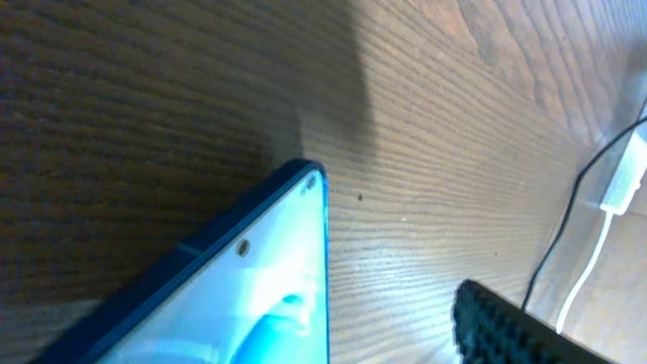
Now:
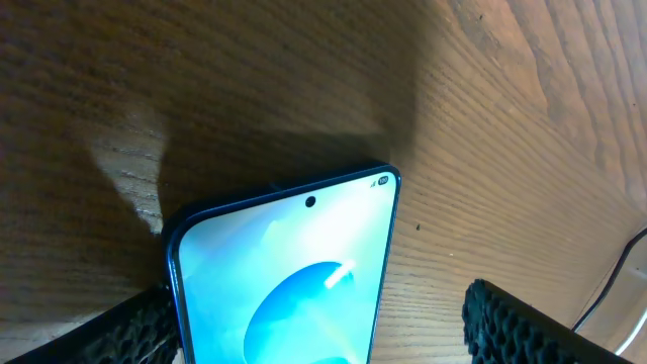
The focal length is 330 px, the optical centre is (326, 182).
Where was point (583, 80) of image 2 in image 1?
[510, 16]
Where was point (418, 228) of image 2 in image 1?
[360, 198]
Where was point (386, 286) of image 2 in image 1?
[338, 266]
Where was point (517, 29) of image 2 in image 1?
out of view
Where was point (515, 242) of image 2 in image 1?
[469, 195]
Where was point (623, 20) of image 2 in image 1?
out of view
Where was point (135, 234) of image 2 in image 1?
moved
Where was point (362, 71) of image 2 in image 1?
[248, 25]
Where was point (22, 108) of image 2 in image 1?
out of view
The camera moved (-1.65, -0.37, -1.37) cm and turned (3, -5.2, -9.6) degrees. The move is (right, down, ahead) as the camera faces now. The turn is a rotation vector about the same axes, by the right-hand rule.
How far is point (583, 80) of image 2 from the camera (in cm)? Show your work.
Same point in image 1: (510, 16)
Lens distortion: small
Corrected for the turn = (510, 16) rotated by (-3, 5.2, 9.6) degrees = (572, 64)
Parallax in y = 64 - 80 = -16 px
Pixels from centre = 64 - 182 = -118 px
Depth = (focal length * move down - pixels from centre * move ahead) / parallax = (330 * (-0.37) - (-118) * (-1.37)) / (-16) = (-122.1 - 161.66) / (-16) = -283.76 / (-16) = 17.7 cm
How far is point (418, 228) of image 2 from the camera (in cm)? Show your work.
Same point in image 1: (360, 198)
Lens distortion: small
Corrected for the turn = (360, 198) rotated by (-3, 5.2, 9.6) degrees = (386, 224)
Parallax in x = 386 - 418 = -32 px
Pixels from centre = 386 - 326 = 60 px
Depth = (focal length * move right - pixels from centre * move ahead) / parallax = (330 * (-1.65) - 60 * (-1.37)) / (-32) = (-544.5 - (-82.2)) / (-32) = -462.3 / (-32) = 14.4 cm
